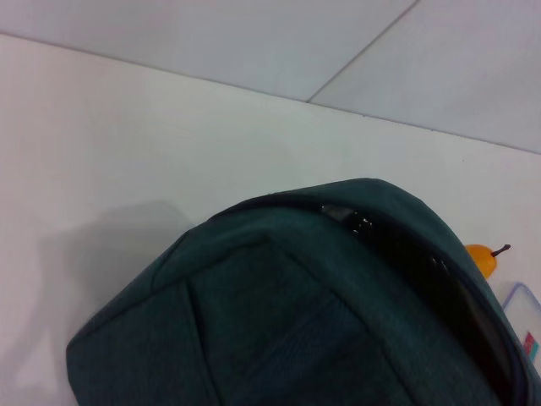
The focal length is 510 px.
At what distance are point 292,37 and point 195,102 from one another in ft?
0.325

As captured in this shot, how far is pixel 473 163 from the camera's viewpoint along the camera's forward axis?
710 mm

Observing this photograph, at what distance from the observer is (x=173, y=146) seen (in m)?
0.413

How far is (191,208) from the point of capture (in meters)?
0.397

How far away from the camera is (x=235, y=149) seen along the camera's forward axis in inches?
17.81

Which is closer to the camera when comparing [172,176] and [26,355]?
[26,355]

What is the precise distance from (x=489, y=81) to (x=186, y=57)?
35.0cm

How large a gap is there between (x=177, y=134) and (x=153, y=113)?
2.4 cm

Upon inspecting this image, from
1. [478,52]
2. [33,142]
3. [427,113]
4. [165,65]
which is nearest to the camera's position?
[33,142]

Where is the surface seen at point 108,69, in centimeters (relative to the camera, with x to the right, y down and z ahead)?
(-12.3, -10.7, 40.7)

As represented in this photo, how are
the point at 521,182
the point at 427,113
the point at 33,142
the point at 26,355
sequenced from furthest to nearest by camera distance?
the point at 521,182 → the point at 427,113 → the point at 33,142 → the point at 26,355

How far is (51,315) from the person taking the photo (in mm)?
305

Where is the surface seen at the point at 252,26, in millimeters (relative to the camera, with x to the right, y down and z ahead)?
(-10, -142, 411)

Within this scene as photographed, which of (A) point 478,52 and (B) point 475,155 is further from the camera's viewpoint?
(B) point 475,155

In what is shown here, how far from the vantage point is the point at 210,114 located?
1.485 feet

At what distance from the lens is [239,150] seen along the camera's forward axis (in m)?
0.455

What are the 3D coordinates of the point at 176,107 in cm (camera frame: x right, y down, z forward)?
(-7.4, -8.2, 43.2)

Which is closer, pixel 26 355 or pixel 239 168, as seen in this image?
pixel 26 355

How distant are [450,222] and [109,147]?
0.412m

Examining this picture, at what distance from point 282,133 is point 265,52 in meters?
0.085

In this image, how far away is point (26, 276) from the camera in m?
0.306

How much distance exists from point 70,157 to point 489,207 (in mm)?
539

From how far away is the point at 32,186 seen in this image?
331 mm
